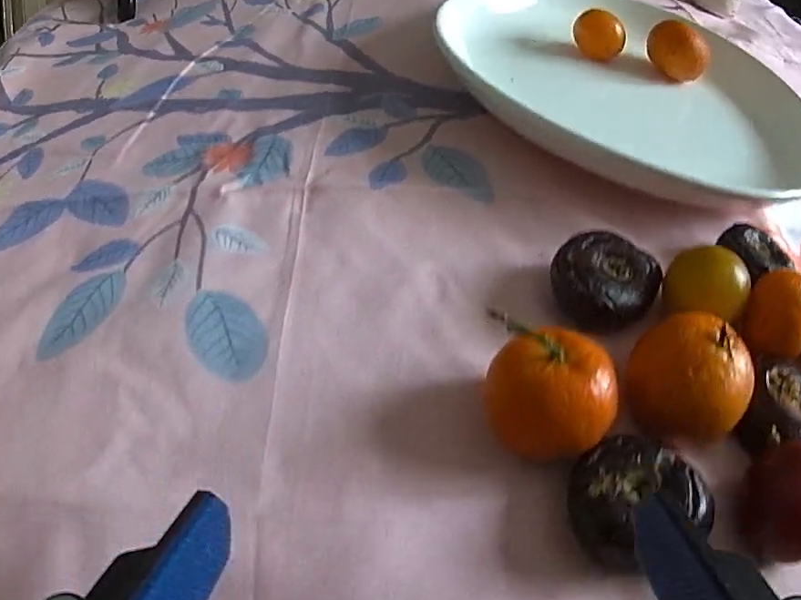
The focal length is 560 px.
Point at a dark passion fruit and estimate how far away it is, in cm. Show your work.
Location: (604, 279)
Endpoints: (556, 252), (647, 312)
Span in the image = √((647 − 556)² + (312 − 252)²) = 109 px
Actual span ≈ 4.0 cm
Distance = focal length × actual span / span in the image = 560 × 4.0 / 109 = 20.6 cm
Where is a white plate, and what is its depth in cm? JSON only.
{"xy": [721, 136], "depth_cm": 29.3}
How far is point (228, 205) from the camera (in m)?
0.23
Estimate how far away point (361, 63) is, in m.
0.31
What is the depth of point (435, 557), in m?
0.15
